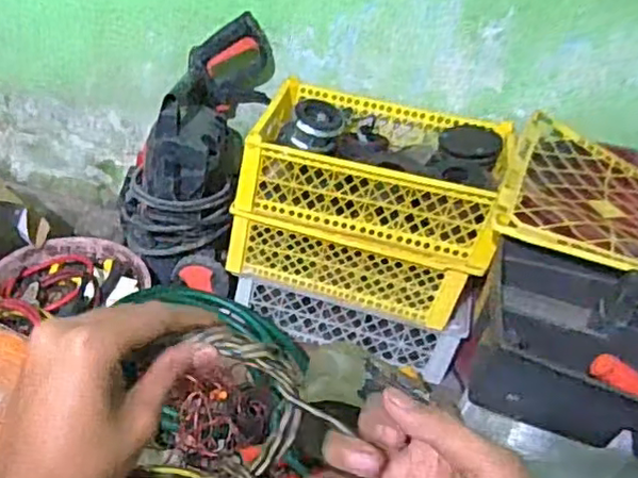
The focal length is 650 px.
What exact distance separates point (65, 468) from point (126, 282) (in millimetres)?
993

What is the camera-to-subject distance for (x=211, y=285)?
1.271 meters

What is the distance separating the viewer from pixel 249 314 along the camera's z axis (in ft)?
4.035

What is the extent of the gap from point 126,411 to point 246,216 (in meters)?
0.859

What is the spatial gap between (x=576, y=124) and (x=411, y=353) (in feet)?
1.573

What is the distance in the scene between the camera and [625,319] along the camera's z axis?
86.6cm

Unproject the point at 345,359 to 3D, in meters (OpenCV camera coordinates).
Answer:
(0.033, 0.180, 0.971)

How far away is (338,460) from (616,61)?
1098 mm

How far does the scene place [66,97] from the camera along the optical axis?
1.451 meters

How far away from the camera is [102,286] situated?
1191 millimetres

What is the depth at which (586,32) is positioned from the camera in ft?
4.111

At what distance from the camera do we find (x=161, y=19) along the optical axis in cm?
135.5

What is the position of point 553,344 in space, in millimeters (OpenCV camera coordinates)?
(262, 132, 836)

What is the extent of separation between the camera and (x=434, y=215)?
1104mm

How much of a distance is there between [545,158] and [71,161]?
3.214 ft

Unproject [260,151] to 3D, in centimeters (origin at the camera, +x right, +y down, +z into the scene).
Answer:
(-10.5, -13.4, 109.0)

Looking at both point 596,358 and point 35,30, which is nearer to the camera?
point 596,358

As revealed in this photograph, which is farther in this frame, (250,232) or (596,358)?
(250,232)

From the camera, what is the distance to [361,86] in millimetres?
1351

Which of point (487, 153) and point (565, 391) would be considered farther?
point (487, 153)

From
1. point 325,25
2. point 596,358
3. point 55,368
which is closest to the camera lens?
point 55,368

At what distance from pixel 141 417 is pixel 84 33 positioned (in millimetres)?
1269

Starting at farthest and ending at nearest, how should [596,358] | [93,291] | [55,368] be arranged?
1. [93,291]
2. [596,358]
3. [55,368]
